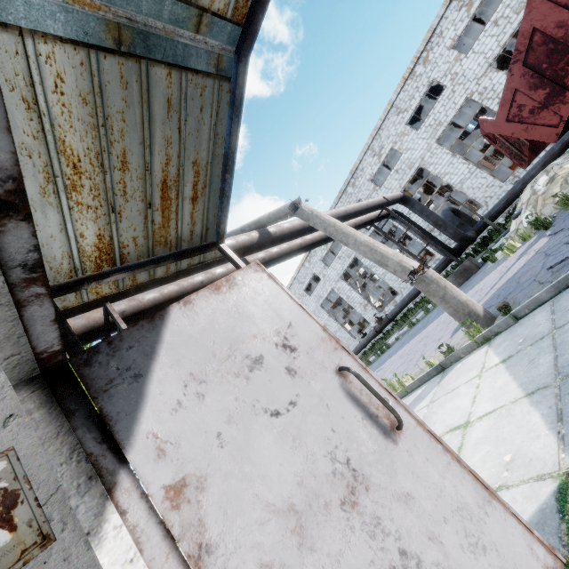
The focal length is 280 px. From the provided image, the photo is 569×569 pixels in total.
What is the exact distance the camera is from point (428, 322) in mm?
11453

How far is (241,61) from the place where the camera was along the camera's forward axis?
1926mm

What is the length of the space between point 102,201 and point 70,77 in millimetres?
653

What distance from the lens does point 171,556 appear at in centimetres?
103

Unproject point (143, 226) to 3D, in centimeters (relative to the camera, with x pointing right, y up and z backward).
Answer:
(-106, 44, -213)

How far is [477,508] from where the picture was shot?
1.35 metres

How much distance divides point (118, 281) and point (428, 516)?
242 centimetres

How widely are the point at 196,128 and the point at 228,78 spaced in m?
0.42

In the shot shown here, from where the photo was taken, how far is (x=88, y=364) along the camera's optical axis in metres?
1.31

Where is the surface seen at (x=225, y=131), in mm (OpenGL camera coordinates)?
(-460, 1194, -2215)

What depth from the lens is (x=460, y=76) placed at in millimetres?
17719

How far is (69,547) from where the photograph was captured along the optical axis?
2.14 metres

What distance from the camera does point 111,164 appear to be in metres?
1.74

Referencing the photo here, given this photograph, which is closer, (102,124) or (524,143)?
(102,124)

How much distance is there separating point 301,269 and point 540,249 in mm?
25015

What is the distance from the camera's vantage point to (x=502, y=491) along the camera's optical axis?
2.04m

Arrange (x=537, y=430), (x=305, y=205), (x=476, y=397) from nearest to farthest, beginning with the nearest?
(x=537, y=430)
(x=476, y=397)
(x=305, y=205)

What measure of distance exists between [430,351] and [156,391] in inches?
291

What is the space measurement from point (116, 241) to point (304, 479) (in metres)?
1.91

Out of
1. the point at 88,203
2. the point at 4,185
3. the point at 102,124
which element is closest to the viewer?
the point at 4,185

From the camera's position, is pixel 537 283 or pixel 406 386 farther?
pixel 406 386

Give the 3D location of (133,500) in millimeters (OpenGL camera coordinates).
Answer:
(-579, -828, -1093)

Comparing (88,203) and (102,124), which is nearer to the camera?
(102,124)
